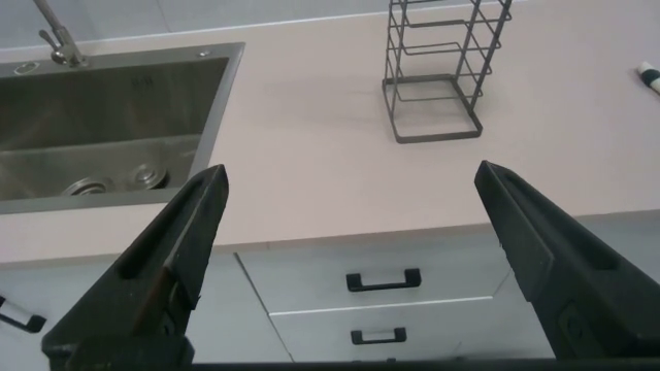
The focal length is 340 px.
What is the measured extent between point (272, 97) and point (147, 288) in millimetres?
525

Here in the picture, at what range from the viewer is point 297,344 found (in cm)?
69.5

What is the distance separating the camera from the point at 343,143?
0.470 metres

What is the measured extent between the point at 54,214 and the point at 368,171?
1.311 ft

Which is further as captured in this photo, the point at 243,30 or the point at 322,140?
the point at 243,30

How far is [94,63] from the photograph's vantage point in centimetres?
71.4

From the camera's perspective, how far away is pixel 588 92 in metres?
0.531

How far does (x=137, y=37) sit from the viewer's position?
2.607 feet

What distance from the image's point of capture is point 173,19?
77.0 centimetres

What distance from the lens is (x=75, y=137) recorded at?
80.1cm

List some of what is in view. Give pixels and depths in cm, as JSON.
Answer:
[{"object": "rack", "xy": [433, 67], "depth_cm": 61.0}]

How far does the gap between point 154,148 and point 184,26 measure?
29.8 centimetres

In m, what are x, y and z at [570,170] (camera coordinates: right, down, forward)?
(0.305, -0.025, 0.415)

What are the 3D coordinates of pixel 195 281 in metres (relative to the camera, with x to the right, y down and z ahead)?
(-0.038, 0.026, 0.096)

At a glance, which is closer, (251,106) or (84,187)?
(251,106)

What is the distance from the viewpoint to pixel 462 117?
494mm

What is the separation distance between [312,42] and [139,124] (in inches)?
17.50

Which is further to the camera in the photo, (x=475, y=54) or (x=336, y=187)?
(x=475, y=54)
